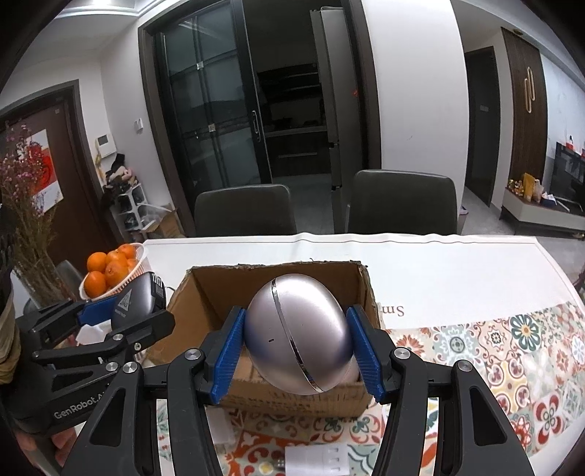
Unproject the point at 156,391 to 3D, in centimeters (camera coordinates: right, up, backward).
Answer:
(-5.2, -5.2, -6.0)

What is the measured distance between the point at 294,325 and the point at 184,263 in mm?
589

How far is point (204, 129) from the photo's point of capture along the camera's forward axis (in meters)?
1.346

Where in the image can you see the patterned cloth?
(512, 352)

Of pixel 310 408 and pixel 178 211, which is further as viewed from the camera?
pixel 178 211

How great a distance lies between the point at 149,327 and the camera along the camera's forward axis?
0.116 metres

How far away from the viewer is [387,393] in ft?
0.199

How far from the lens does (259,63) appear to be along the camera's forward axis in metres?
2.414

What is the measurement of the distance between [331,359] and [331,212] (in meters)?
2.201

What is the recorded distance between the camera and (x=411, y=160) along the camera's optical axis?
1.139 meters

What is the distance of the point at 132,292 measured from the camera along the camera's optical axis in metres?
0.133

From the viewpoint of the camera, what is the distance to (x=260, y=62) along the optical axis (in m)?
2.408

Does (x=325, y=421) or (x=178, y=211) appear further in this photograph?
(x=178, y=211)

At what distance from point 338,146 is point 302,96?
2.039m

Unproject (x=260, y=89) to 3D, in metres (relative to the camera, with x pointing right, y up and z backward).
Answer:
(-0.535, 2.432, -2.715)

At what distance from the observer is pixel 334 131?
1352mm

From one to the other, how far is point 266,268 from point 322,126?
10.058ft

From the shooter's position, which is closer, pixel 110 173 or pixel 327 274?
pixel 327 274
